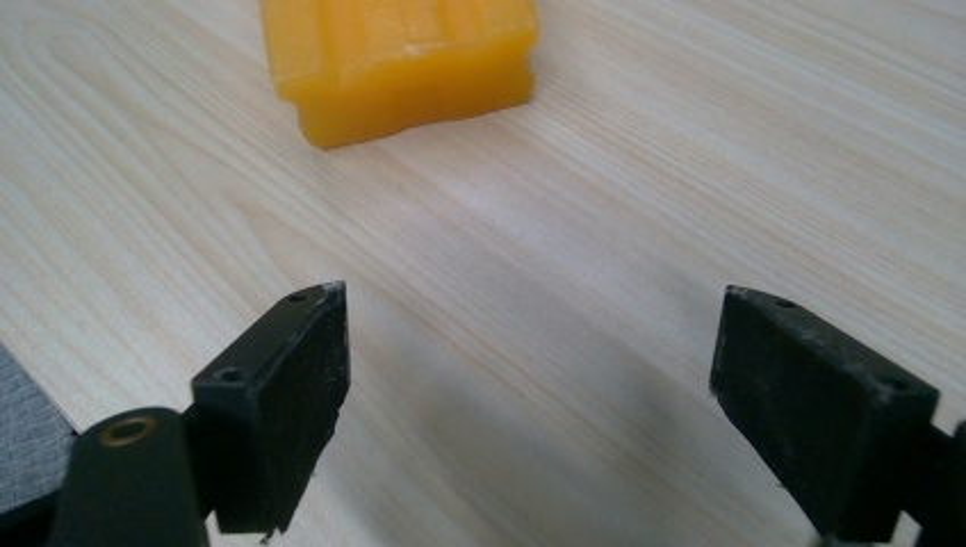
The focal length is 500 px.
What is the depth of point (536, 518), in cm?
11.4
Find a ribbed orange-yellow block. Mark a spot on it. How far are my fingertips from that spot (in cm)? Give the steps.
Where the fingertips would meet: pixel (521, 302), depth ≈ 11.2 cm
Ribbed orange-yellow block: pixel (388, 64), depth ≈ 12.7 cm
Forward = object depth − fingertip depth = 12.7 − 11.2 = 1.5 cm
Right of the fingertips ≈ -3.3 cm
Down from the fingertips ≈ -6.0 cm
Total distance = √(forward² + right² + down²) = √(1.5² + (-3.3)² + (-6.0)²) = 7.0 cm
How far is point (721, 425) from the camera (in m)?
0.120
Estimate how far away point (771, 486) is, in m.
0.115
